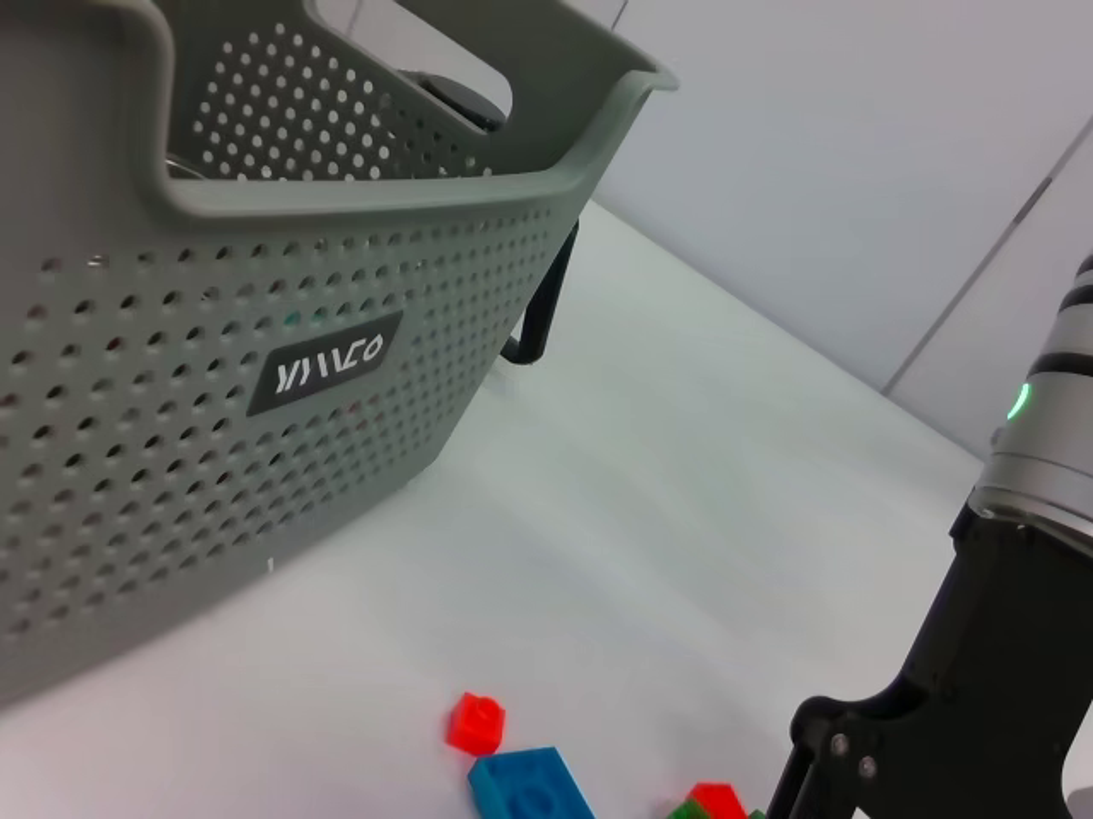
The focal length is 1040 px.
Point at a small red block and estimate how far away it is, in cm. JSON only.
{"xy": [475, 726], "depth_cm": 33.3}
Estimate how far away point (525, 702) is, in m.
0.36
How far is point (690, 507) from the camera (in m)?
0.55
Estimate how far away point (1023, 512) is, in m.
0.27
